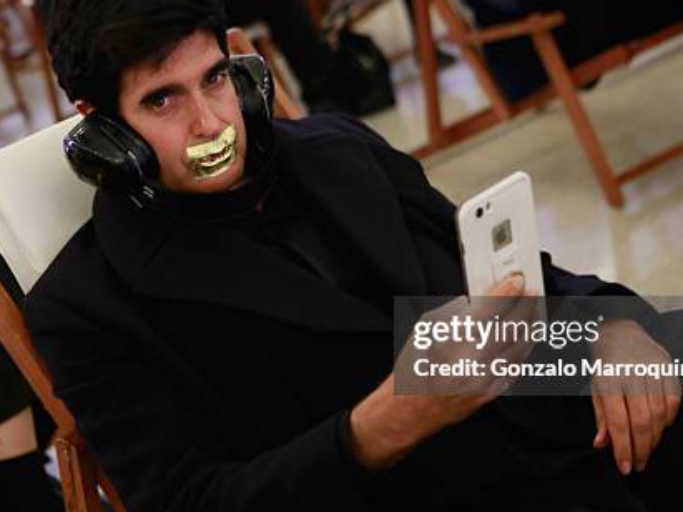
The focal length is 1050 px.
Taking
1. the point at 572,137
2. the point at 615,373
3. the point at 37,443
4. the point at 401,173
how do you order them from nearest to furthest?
the point at 615,373 → the point at 401,173 → the point at 37,443 → the point at 572,137

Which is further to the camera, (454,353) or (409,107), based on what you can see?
(409,107)

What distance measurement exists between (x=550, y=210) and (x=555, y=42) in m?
0.42

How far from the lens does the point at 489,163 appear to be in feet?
10.1

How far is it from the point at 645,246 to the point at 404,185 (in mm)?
1247

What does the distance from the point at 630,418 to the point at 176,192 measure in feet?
1.80

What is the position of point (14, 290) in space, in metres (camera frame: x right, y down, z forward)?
(-0.43, 0.04, 1.35)

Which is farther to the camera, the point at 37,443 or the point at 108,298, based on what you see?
the point at 37,443

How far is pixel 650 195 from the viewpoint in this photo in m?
2.64

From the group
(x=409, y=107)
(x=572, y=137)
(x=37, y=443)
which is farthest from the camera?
(x=409, y=107)

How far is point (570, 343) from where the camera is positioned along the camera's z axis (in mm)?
1164

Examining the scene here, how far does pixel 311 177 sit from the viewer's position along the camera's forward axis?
125cm

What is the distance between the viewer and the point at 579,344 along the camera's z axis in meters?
1.17

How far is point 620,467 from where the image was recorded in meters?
1.09

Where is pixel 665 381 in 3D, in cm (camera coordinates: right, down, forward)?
(34, 13, 112)

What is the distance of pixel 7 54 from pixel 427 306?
4095 millimetres

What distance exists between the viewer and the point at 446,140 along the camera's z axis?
10.1 feet

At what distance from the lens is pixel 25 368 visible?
48.4 inches

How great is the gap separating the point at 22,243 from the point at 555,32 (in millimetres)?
1731

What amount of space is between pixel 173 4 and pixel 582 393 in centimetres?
62

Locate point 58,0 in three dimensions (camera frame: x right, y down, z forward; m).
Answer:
(-0.32, -0.29, 1.16)

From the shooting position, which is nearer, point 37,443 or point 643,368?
point 643,368

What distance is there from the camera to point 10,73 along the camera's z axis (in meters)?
4.80
